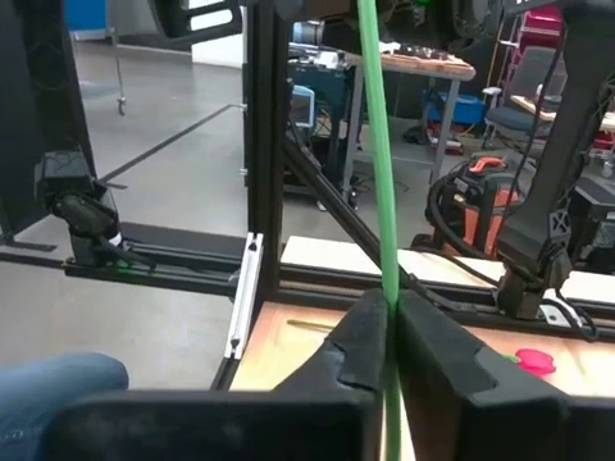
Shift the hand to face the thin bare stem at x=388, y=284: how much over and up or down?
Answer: 0.002 m to the left / 0.006 m up
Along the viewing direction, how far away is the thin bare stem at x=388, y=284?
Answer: 0.105 m
